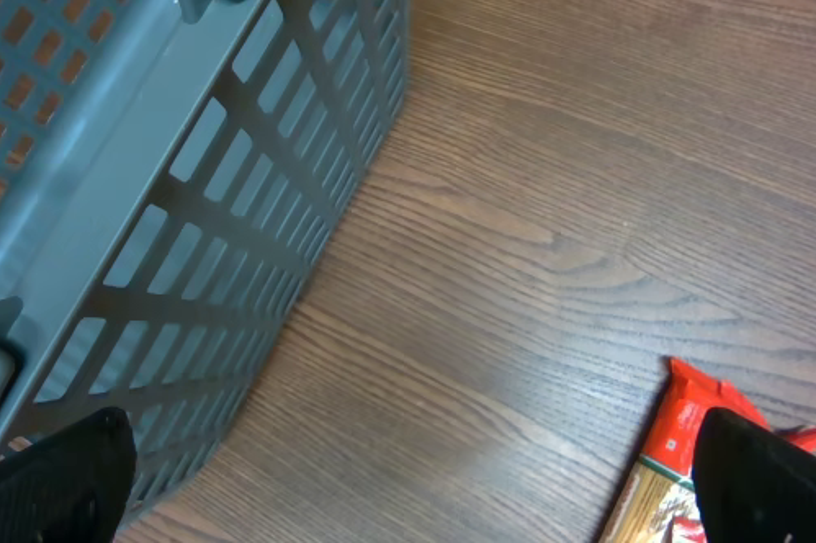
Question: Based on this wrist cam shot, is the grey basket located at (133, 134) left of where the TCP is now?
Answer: yes

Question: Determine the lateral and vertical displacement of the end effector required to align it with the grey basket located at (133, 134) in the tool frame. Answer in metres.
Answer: Move the gripper 0.070 metres left and 0.039 metres up.

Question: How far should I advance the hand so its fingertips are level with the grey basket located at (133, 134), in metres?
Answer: Around 0.065 metres forward.

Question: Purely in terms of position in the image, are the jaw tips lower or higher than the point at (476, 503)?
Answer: The jaw tips are higher in the image.

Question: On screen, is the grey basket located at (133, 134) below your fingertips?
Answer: No.

